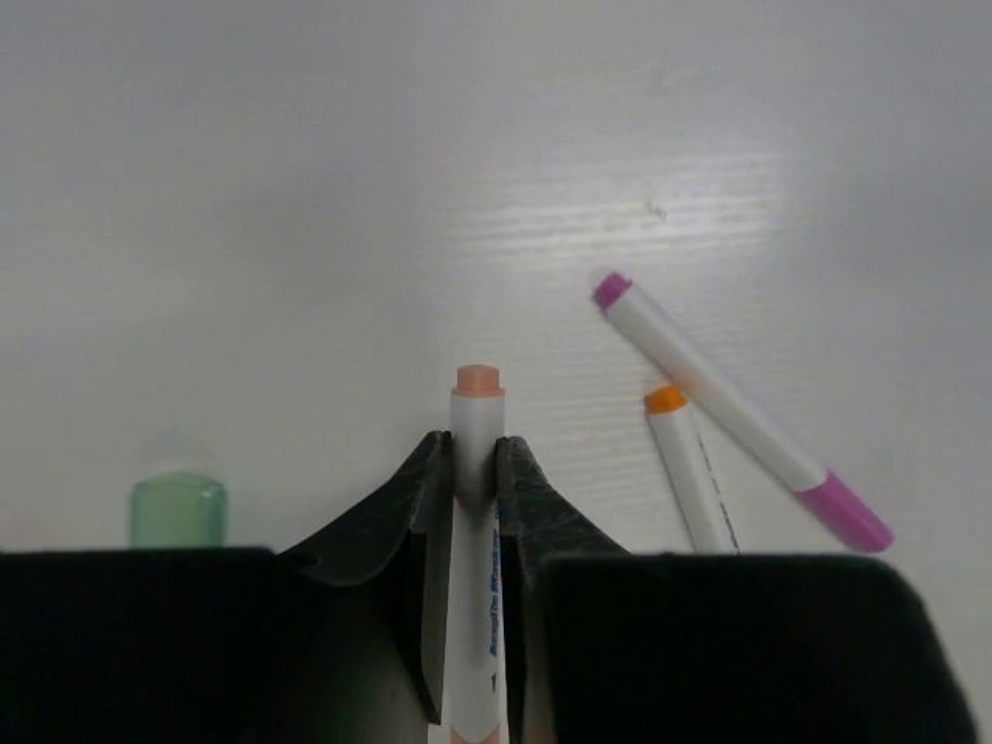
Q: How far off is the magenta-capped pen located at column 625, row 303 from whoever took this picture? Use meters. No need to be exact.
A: 0.19 m.
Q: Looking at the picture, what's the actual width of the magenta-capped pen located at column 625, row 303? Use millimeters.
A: 13 mm.
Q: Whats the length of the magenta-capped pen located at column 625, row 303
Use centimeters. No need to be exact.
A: 12 cm.
